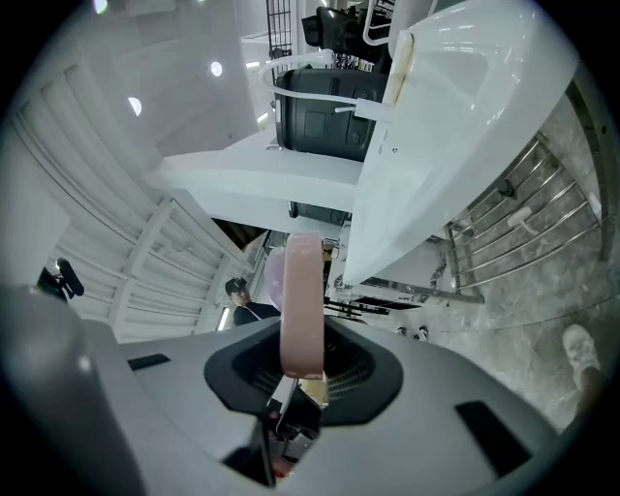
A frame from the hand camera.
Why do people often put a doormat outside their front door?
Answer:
It lets people wipe their shoes so less dirt gets tracked indoors.
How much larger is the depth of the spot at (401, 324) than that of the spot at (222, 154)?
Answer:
The front-to-back separation from the spot at (222, 154) back to the spot at (401, 324) is 361 mm.
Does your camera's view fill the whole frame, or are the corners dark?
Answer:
The corners are dark, because the wide fisheye view doesn't fill the whole frame.
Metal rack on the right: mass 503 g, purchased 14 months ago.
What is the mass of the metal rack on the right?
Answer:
503 g
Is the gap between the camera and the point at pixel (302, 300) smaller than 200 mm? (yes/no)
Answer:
Yes
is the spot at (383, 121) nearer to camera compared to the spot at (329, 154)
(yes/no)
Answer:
Yes
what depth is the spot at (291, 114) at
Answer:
The photo places the spot at (291, 114) at a depth of 691 mm.
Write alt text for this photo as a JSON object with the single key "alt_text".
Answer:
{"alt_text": "Fisheye view from a gripper holding a pinkish object upright, with glossy white surfaces, a metal rack and a person in a dark cap in the background."}
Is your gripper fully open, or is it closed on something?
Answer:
It appears to be closed on a pinkish, strip-like object.
